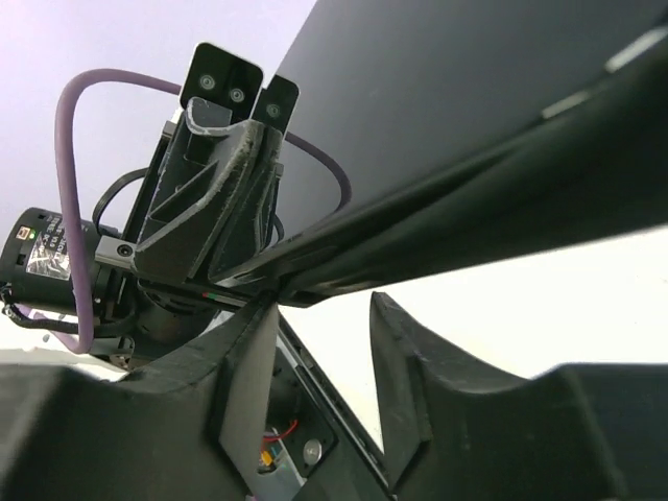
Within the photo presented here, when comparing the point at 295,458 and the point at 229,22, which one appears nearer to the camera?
the point at 295,458

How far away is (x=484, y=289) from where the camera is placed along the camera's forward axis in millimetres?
471

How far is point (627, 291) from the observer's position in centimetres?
37.7

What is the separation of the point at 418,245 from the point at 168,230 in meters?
0.09

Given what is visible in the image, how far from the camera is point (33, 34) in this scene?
493mm

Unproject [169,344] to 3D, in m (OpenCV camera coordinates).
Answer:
(-0.112, 0.066, 0.282)

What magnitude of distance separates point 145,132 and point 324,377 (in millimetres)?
438

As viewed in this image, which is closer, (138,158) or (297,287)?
(297,287)

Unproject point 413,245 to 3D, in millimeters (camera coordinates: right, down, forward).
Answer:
(17, -1, 83)

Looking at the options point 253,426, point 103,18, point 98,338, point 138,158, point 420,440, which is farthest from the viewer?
point 138,158

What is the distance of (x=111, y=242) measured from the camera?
0.569ft

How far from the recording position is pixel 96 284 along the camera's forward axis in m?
0.23

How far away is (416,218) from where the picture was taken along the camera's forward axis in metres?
0.08

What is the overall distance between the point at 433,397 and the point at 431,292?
46.7 cm

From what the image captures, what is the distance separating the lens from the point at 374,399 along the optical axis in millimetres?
504

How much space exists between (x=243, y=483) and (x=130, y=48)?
0.61 m

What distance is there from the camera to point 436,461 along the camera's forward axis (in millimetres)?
63
